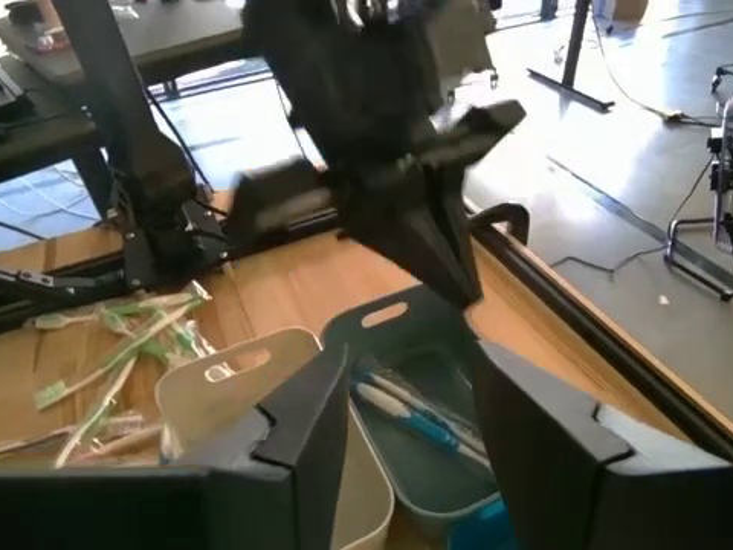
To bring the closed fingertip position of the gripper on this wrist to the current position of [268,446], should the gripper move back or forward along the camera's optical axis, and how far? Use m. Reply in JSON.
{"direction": "back", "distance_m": 0.047}

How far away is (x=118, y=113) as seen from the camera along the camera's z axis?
491mm

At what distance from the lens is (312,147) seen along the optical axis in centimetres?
27.2

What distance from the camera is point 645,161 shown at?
2356 millimetres

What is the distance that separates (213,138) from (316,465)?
119.71 inches

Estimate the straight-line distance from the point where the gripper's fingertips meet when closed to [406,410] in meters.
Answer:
0.351

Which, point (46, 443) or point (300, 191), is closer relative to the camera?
point (300, 191)

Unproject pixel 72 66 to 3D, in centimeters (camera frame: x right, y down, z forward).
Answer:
(-51.0, -36.1, 85.2)

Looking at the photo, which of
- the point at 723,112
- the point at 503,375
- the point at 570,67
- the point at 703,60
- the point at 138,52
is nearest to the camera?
the point at 503,375

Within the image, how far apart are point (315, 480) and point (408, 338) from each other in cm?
42.7

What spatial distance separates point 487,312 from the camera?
0.547 m

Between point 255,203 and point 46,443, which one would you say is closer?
point 255,203

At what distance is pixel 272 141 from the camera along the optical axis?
9.076ft

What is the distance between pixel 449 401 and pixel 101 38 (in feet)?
1.523

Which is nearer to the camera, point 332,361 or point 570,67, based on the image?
point 332,361

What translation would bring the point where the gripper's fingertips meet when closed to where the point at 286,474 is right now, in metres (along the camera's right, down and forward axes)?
(-0.021, 0.004, -0.053)

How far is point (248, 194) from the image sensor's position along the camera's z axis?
0.205m

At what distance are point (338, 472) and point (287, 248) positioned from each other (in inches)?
22.79

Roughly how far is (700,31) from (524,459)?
15.425ft

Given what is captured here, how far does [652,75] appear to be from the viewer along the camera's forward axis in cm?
308.8

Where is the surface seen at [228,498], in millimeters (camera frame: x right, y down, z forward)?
(-11, 17, 38)

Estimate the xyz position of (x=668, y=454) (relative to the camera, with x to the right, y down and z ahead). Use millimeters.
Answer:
(37, 22, 60)

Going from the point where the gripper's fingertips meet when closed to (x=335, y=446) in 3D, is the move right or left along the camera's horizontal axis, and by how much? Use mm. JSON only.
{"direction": "left", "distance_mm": 17}

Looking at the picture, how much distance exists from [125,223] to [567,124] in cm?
261.8

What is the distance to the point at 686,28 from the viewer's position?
3705 mm

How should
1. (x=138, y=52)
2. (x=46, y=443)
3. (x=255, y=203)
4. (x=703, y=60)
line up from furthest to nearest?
(x=703, y=60) > (x=138, y=52) > (x=46, y=443) > (x=255, y=203)

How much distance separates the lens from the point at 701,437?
1.344 ft
